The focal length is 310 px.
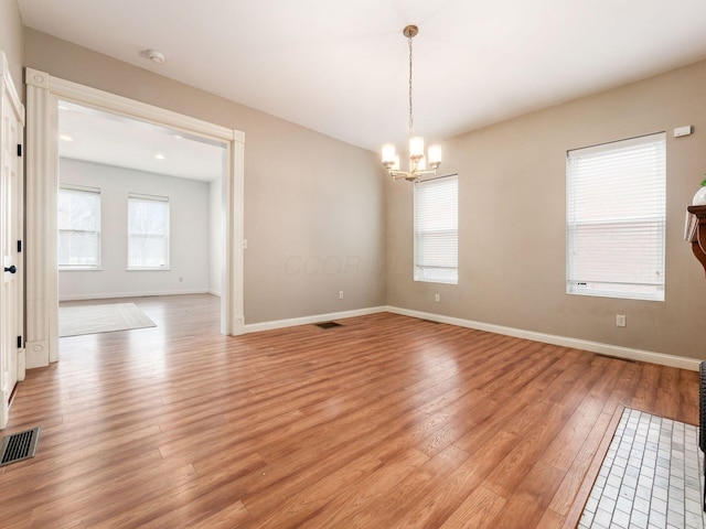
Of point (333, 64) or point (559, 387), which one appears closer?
point (559, 387)

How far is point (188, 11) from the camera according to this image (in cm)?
247

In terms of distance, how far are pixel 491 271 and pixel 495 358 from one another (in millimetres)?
1515

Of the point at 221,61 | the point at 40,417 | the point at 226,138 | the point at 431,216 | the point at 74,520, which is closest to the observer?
the point at 74,520

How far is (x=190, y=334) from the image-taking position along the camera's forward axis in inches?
159

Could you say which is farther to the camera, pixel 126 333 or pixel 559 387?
pixel 126 333

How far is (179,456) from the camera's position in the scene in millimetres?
1569

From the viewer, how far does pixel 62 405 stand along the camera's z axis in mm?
2090

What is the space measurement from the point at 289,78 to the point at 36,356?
3590 mm

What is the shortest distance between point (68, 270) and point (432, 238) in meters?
7.52

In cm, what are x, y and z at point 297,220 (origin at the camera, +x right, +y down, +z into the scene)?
(-83, -65, 461)

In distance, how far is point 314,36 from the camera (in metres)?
2.74

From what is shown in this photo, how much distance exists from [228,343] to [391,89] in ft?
11.5

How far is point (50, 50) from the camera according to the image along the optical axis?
9.10 feet

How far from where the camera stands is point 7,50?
2.11 m

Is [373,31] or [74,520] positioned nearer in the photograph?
[74,520]

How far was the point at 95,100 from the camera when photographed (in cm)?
297

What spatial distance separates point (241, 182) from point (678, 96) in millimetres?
4724

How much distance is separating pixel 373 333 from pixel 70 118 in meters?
5.41

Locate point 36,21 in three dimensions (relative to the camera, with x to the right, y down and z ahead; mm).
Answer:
(-2660, -2047, 2604)

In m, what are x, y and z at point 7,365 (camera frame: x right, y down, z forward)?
(-2.33, 0.68, 2.08)

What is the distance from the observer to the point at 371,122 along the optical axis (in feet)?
14.7

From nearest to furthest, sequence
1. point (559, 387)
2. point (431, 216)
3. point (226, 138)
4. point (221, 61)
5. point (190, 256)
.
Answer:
point (559, 387) → point (221, 61) → point (226, 138) → point (431, 216) → point (190, 256)
